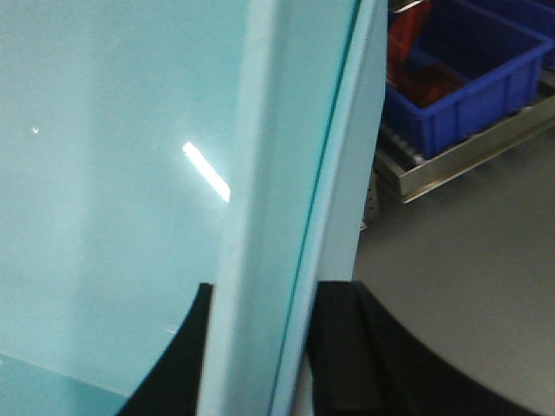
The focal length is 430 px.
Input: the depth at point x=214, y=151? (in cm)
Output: about 20.1 cm
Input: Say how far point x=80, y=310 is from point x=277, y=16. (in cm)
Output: about 19.8 cm
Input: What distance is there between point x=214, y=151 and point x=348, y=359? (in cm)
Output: about 13.6 cm
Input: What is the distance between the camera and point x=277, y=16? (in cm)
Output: about 7.4 cm
